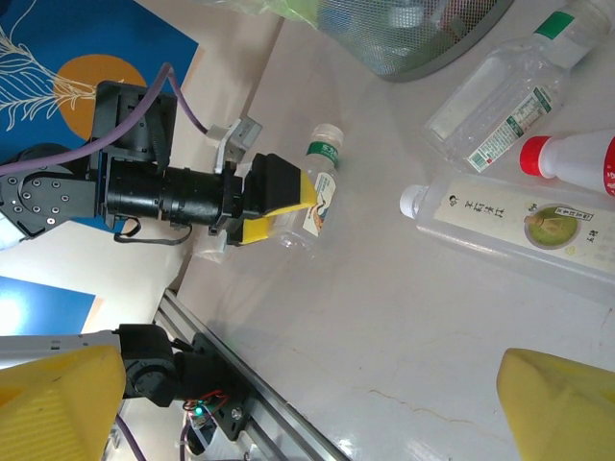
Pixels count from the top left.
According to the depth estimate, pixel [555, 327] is 26 centimeters from the camera.
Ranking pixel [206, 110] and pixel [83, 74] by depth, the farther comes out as pixel [206, 110].
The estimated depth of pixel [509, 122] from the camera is 29 centimeters.
